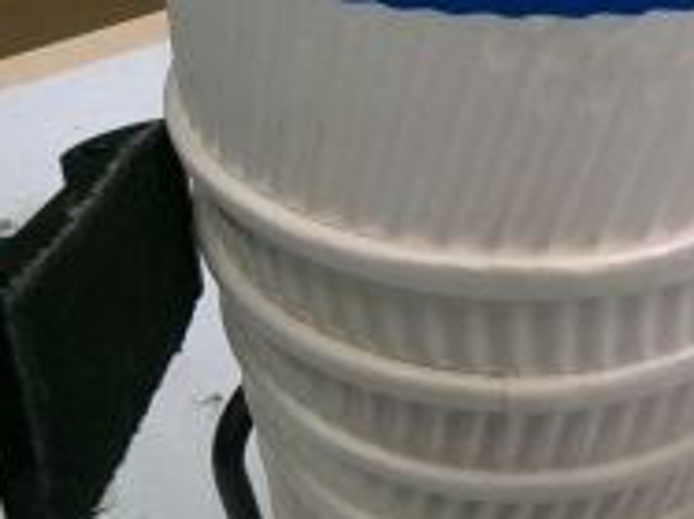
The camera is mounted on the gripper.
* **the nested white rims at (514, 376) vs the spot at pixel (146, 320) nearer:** the nested white rims at (514, 376)
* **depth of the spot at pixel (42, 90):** 20.4 in
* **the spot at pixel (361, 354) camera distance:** 2.7 in
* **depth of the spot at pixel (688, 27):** 1.9 in
